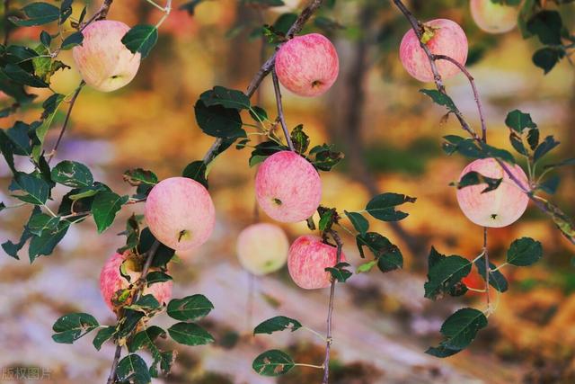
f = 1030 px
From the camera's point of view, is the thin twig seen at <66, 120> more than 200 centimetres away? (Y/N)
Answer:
N
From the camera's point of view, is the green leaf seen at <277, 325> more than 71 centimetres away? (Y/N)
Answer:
Y
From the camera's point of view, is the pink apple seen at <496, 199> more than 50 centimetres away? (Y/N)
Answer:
Y
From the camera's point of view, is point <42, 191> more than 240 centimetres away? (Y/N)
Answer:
N
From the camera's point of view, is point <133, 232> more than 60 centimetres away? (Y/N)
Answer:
Y
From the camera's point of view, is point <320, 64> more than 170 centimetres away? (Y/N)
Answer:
N
